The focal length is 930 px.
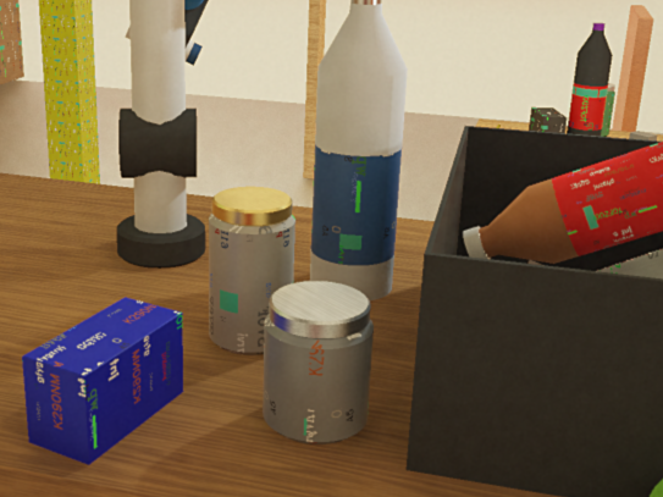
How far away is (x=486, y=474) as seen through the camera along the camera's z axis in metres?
0.68

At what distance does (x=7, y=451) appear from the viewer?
68.3 centimetres

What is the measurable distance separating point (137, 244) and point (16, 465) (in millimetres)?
381

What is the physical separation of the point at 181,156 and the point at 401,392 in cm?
36.5

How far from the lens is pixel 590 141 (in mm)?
954

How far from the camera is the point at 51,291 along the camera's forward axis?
95.3 centimetres

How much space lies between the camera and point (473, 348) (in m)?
0.65

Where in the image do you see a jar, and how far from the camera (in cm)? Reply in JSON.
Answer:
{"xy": [318, 362], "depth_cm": 68.3}

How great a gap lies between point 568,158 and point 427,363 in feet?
1.29

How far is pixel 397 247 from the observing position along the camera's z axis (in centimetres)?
111.6

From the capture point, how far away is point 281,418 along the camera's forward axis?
2.330 feet

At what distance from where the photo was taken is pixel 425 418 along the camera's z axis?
2.206ft

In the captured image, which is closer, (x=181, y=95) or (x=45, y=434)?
(x=45, y=434)

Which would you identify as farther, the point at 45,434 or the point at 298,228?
the point at 298,228

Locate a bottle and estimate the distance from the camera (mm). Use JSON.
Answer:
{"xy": [358, 150], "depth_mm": 906}

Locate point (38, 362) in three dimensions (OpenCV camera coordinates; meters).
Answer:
(-0.211, 0.082, 0.662)

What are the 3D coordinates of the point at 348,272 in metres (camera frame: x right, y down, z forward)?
(0.017, 0.025, 0.952)

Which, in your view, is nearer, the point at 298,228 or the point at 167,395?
the point at 167,395

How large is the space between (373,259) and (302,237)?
198 millimetres
